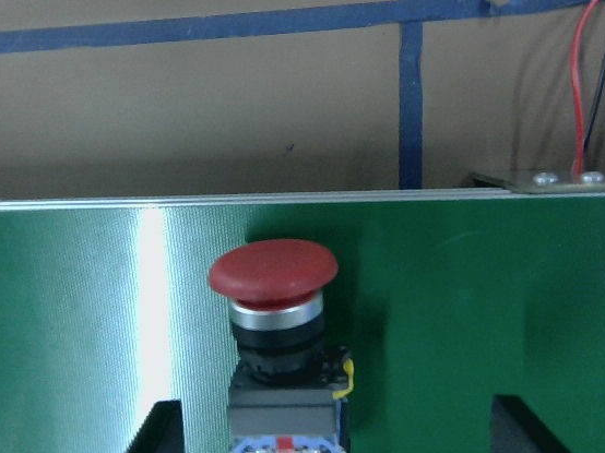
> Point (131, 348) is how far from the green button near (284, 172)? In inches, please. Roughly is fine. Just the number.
Green button not visible.
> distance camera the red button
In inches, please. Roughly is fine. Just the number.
6
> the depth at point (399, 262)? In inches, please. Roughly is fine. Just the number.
7
